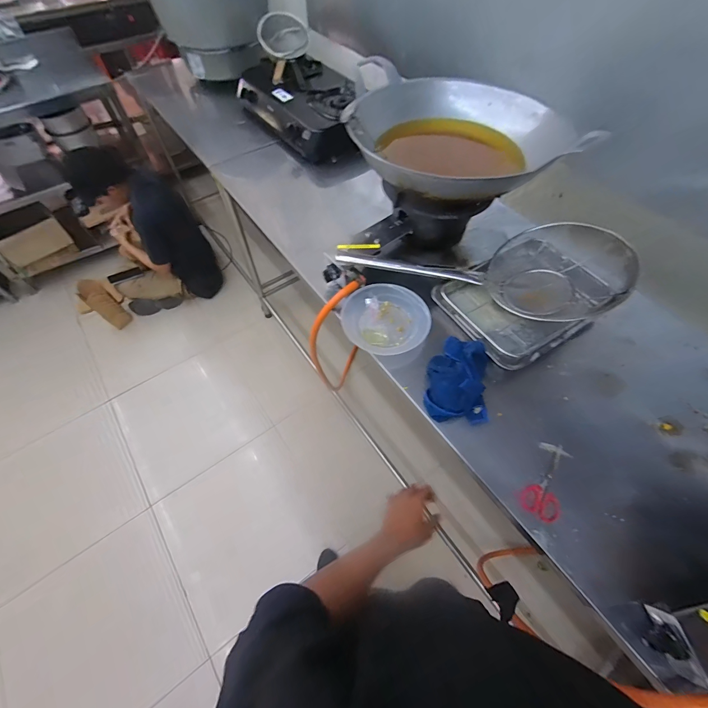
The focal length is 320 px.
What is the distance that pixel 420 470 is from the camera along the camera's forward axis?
4.913ft

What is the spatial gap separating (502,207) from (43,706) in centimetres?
244.9

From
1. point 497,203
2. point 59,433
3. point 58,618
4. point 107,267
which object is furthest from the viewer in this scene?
point 107,267

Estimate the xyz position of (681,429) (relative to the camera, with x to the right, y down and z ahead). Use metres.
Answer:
(0.689, 0.160, 0.701)

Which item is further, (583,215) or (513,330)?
(583,215)

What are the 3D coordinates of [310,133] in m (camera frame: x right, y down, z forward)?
(-0.154, -0.765, 1.131)

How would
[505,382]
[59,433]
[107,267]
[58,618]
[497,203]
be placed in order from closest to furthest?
[505,382], [497,203], [58,618], [59,433], [107,267]

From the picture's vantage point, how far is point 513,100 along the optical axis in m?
0.893

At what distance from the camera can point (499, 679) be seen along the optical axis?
347mm

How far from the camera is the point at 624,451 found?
0.677 metres

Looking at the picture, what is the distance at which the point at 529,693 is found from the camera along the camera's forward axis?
349mm

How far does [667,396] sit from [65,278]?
294.3cm

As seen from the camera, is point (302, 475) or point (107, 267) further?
point (107, 267)

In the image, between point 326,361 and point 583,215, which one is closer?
point 583,215

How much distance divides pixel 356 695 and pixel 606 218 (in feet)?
4.686

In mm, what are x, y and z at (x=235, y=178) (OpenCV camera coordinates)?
(-490, -722, 1332)

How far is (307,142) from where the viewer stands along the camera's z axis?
3.853 ft

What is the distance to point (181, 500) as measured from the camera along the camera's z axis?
4.929 ft

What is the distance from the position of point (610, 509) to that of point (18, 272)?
9.518ft

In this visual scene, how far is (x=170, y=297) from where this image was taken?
1.958 metres

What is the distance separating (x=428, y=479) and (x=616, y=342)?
3.155 feet

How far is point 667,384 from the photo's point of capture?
754 mm

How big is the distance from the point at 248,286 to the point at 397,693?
80.42 inches
